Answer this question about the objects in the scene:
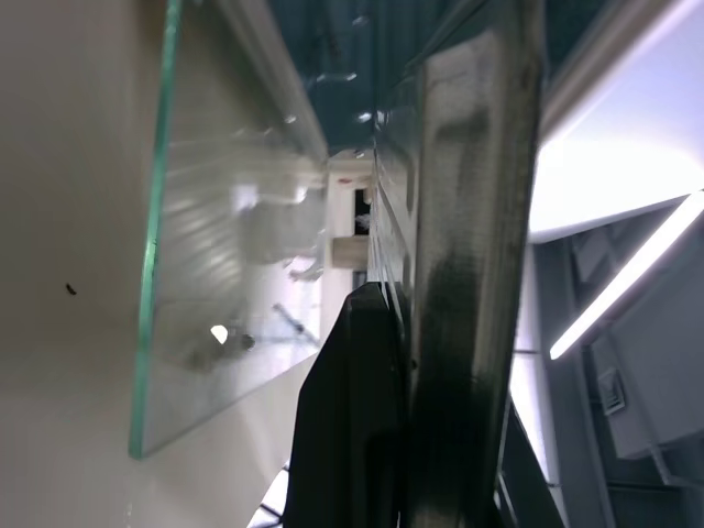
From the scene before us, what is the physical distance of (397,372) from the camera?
6.4 centimetres
